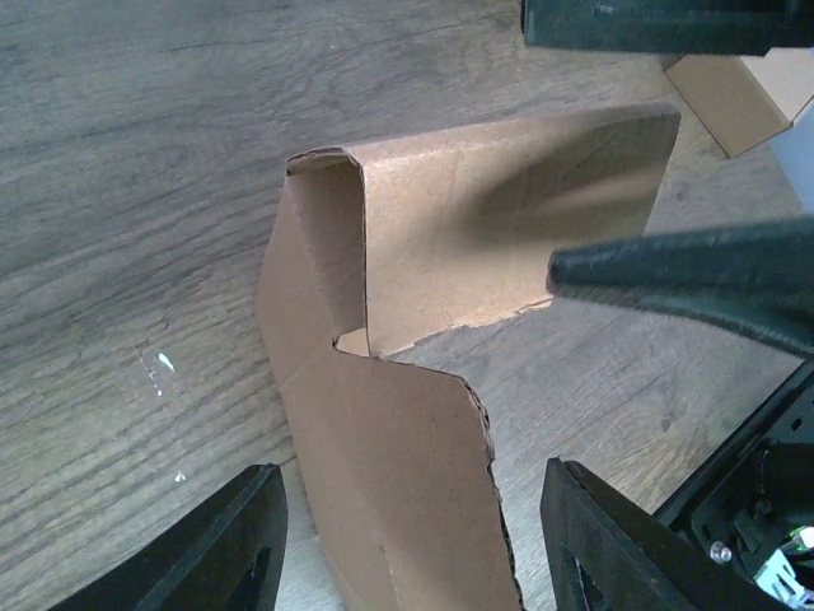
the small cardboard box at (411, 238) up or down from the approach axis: up
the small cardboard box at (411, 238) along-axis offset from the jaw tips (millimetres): 29
